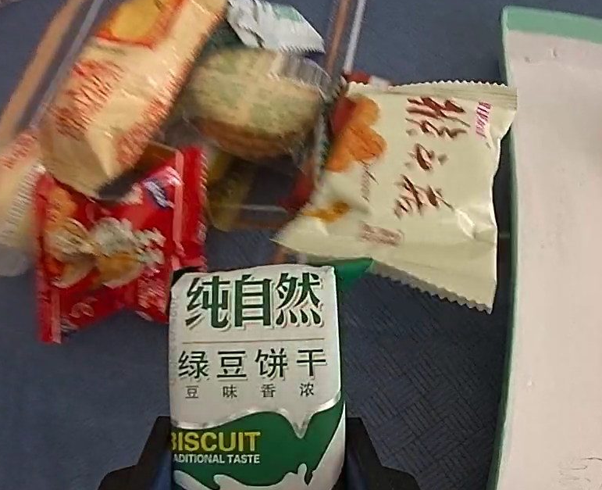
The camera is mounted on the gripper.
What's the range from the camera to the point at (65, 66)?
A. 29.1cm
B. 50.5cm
A
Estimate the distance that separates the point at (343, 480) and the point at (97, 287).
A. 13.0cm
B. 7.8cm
A
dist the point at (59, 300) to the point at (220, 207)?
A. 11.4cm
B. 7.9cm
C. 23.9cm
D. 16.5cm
B
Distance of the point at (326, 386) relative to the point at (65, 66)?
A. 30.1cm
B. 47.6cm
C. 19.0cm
A
